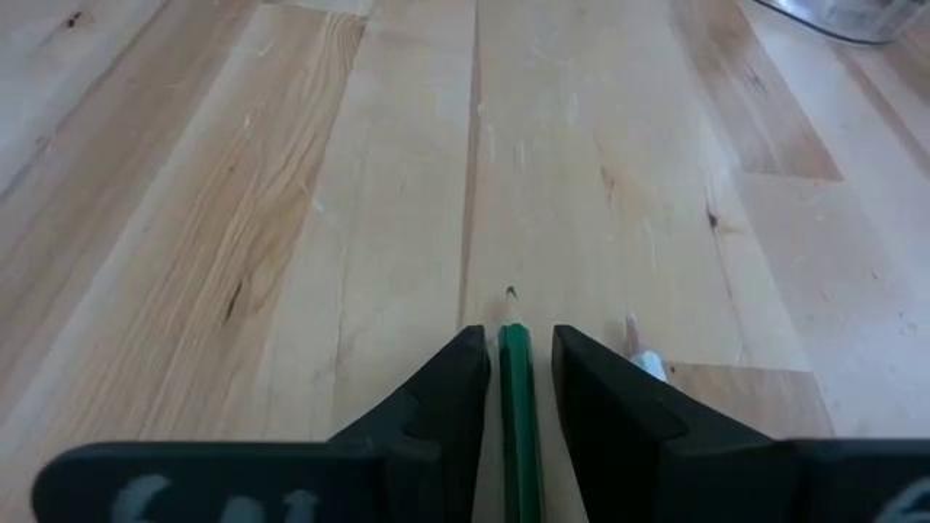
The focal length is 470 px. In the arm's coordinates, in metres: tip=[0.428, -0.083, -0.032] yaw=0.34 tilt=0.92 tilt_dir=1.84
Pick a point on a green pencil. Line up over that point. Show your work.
Green pencil: pixel (512, 392)
Where the gripper would land: (513, 347)
Offset right in the picture ≈ -0.006 m
Offset up in the picture ≈ -0.021 m
Picture right, in the arm's axes = (cos(yaw), sin(yaw)) = (cos(0.34), sin(0.34)) = (0.943, 0.333)
Picture up, in the arm's axes = (-sin(yaw), cos(yaw)) = (-0.333, 0.943)
Move = offset right × picture right + offset up × picture up = -0.006 × (0.943, 0.333) + (-0.021) × (-0.333, 0.943) = (0.001, -0.022) m
Target = tip + move = (0.428, -0.083) + (0.001, -0.022) = (0.429, -0.105) m
Length of the move = √(0.001² + (-0.022)²) = 0.022 m
Lined up already (within 0.02 m)? 0.022 ≥ 0.02, so no
